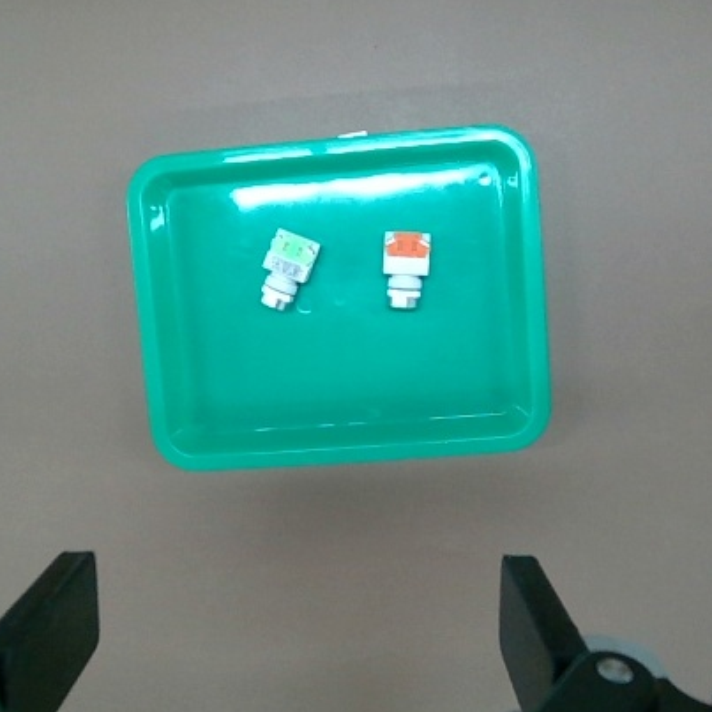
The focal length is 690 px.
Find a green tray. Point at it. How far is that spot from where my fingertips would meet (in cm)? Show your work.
Where the fingertips would meet: at (301, 570), depth ≈ 16.4 cm
Green tray: at (340, 410), depth ≈ 59.2 cm
Forward = object depth − fingertip depth = 59.2 − 16.4 = 42.8 cm
Right of the fingertips ≈ 0.6 cm
Down from the fingertips ≈ 2.3 cm
Distance = √(forward² + right² + down²) = √(42.8² + 0.6² + 2.3²) = 42.9 cm
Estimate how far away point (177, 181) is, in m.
0.570
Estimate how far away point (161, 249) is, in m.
0.575
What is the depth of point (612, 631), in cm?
59.5
